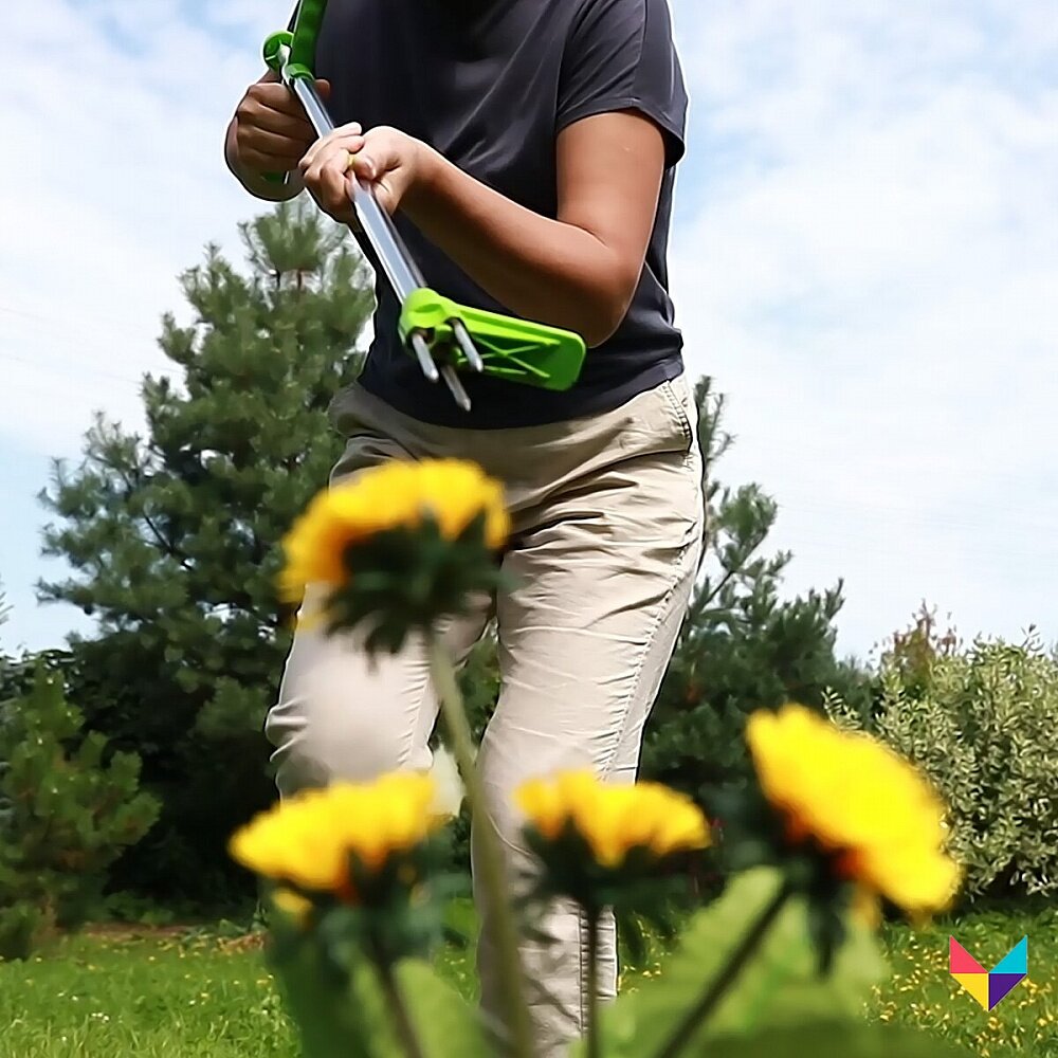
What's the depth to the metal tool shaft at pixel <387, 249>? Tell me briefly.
Approximately 6.9 ft.

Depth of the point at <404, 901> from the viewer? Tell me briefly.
Roughly 4.1 ft.

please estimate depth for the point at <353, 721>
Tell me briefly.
Depth: 9.6 ft.

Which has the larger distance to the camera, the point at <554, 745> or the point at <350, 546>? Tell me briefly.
That's the point at <554, 745>.

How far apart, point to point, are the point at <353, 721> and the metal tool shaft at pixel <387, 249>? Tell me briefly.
About 3.1 ft apart.

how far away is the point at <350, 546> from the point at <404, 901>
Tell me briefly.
The distance is about 0.7 ft.

